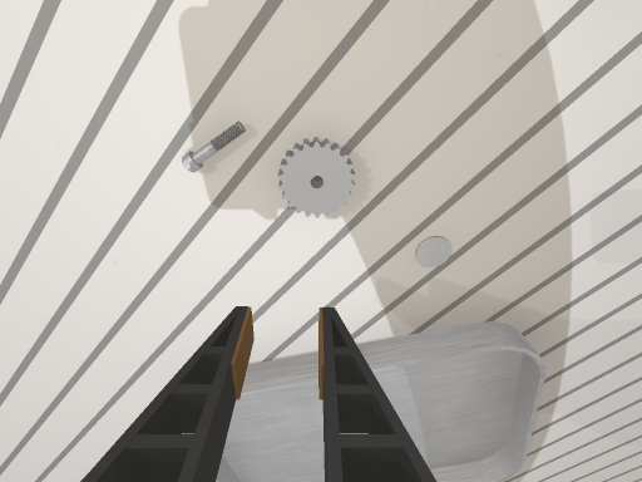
Of the pair the coin seen at (433, 251) and the tray seen at (433, 401), the one farther out is the tray.
Seen from the camera, point (30, 147) lies at a depth of 155 millimetres.
As the crow flies, the bolt seen at (212, 147) to the gear seen at (311, 166) is 49 millimetres.
From the viewpoint of this photo, the gear seen at (311, 166) is 155 millimetres away.
The segment joining the tray seen at (433, 401) and the coin seen at (433, 251) has a length of 153 millimetres.
From where the picture was taken, the bolt seen at (212, 147) is about 152 millimetres away.
The distance from the camera to point (62, 173) is 162 millimetres.
The depth at point (128, 195) is 170 millimetres.
